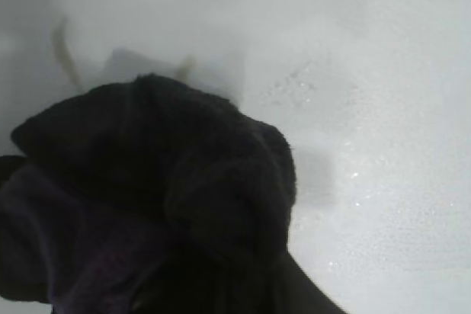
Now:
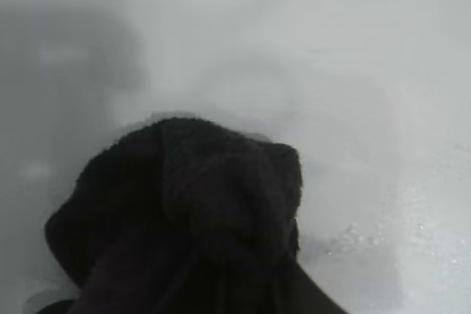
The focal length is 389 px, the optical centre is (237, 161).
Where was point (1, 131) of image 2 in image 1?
out of view
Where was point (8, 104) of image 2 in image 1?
out of view
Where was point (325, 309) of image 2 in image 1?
on the gripper
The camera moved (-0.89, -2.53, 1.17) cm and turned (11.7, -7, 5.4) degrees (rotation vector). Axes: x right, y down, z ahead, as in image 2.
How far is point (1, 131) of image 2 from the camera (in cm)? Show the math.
Match in image 1: out of view, so can't triangulate
Estimated depth ≈ 15.0 cm
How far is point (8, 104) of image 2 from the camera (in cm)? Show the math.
Match in image 1: out of view, so can't triangulate
Estimated depth ≈ 15.1 cm
